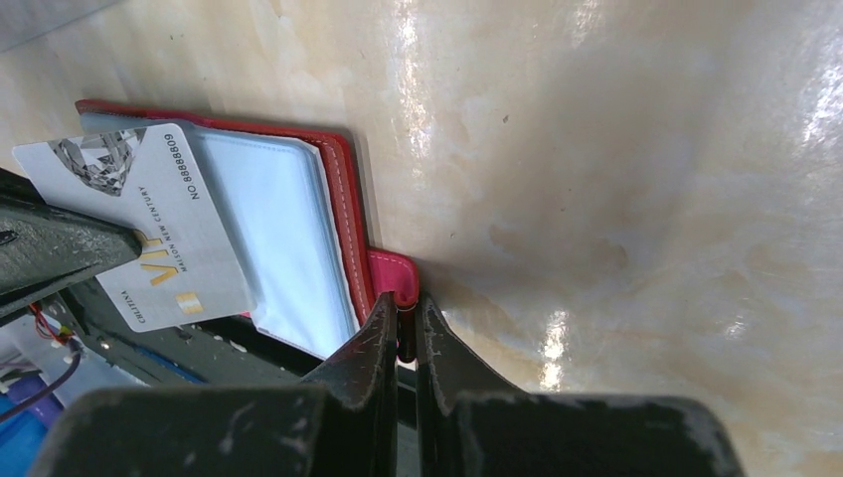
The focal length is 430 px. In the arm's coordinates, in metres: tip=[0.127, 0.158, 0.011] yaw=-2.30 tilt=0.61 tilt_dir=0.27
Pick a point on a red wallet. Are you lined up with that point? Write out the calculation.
Red wallet: pixel (382, 272)
Spot straight below the gripper: (414, 296)
Gap right in the picture ≈ -0.011 m
Gap up in the picture ≈ 0.009 m
Picture right, in the arm's axes = (cos(yaw), sin(yaw)) = (cos(-2.30), sin(-2.30)) = (-0.666, -0.746)
Picture up, in the arm's axes = (-sin(yaw), cos(yaw)) = (0.746, -0.666)
Move = gap right × picture right + gap up × picture up = -0.011 × (-0.666, -0.746) + 0.009 × (0.746, -0.666) = (0.014, 0.002) m
New position = tip + move = (0.127, 0.158) + (0.014, 0.002) = (0.141, 0.160) m
Distance to move = √(0.014² + 0.002²) = 0.014 m
Lined up (within 0.02 m)? 0.014 < 0.02, so yes
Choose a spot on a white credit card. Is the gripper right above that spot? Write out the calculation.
White credit card: pixel (121, 176)
Spot straight below the gripper: (414, 296)
Gap right in the picture ≈ -0.099 m
Gap up in the picture ≈ 0.036 m
Picture right, in the arm's axes = (cos(yaw), sin(yaw)) = (cos(-2.30), sin(-2.30)) = (-0.666, -0.746)
Picture up, in the arm's axes = (-sin(yaw), cos(yaw)) = (0.746, -0.666)
Move = gap right × picture right + gap up × picture up = -0.099 × (-0.666, -0.746) + 0.036 × (0.746, -0.666) = (0.093, 0.050) m
New position = tip + move = (0.127, 0.158) + (0.093, 0.050) = (0.220, 0.208) m
Distance to move = √(0.093² + 0.050²) = 0.106 m
Lined up (within 0.02 m)? 0.106 ≥ 0.02, so no
